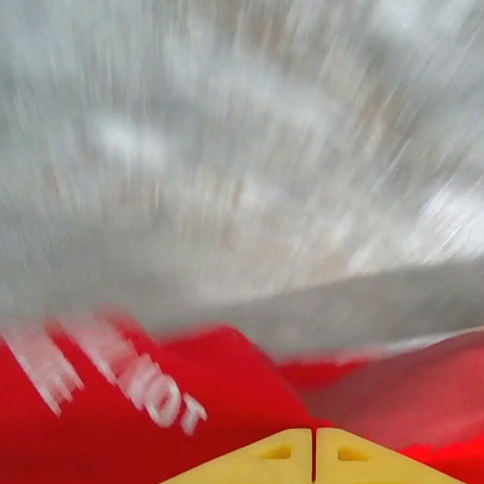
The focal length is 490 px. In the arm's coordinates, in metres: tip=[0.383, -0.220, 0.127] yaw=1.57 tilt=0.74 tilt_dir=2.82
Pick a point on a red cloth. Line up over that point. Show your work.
Red cloth: pixel (78, 413)
Spot straight below the gripper: (251, 431)
Gap right in the image: about -0.057 m
Gap up in the image: about 0.006 m
Image right, in the arm's axes = (cos(yaw), sin(yaw)) = (cos(1.57), sin(1.57)) = (0.001, 1.000)
Image up, in the arm's axes = (-sin(yaw), cos(yaw)) = (-1.000, 0.001)
Move = gap right * image right + gap up * image up = -0.057 * (0.001, 1.000) + 0.006 * (-1.000, 0.001) = (-0.006, -0.057) m
Goal = tip + move = (0.383, -0.220) + (-0.006, -0.057) = (0.377, -0.277) m
Distance to move = sqrt((-0.006)^2 + (-0.057)^2) = 0.057 m
Lined up to begin with (within 0.02 m)? 0.057 >= 0.02, so no
